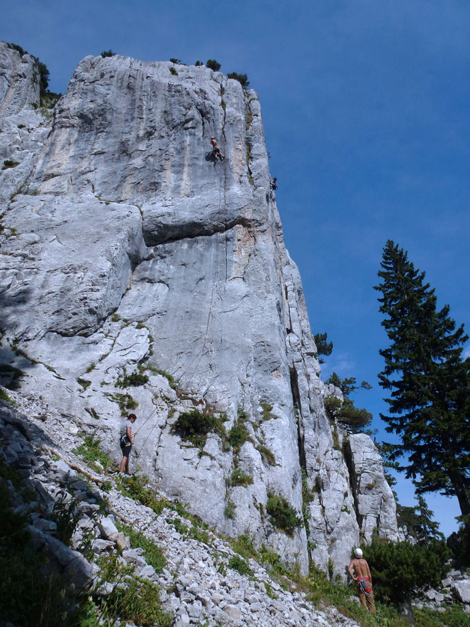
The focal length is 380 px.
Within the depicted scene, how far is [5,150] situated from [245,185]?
16427 millimetres

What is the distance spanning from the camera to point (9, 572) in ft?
13.1

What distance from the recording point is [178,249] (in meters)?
20.5

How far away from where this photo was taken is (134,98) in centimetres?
2642

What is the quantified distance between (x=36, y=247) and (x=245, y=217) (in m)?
10.8

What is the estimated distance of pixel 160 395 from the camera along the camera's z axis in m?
14.6

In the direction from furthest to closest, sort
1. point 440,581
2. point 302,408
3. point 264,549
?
1. point 302,408
2. point 440,581
3. point 264,549

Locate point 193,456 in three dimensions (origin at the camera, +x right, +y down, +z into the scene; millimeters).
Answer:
(-1366, 4767, 12516)

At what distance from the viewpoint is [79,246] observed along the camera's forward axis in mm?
18797

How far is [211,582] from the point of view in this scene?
7.03 meters

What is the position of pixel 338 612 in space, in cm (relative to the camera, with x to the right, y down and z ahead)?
(259, 746, 940)

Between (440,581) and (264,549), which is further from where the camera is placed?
(440,581)

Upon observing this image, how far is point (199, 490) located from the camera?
11570 millimetres

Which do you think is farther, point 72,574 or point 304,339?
point 304,339

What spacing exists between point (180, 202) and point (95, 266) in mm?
6465

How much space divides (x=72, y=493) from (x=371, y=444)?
1694cm

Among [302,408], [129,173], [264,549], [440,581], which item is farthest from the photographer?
[129,173]

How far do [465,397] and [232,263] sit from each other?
1476 cm

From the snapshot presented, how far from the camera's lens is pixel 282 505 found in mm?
12453

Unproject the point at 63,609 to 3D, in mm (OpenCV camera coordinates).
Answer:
(-1861, 3208, 4082)

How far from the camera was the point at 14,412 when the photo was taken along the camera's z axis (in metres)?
9.57

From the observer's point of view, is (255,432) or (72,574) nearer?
(72,574)

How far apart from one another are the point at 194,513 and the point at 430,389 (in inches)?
660
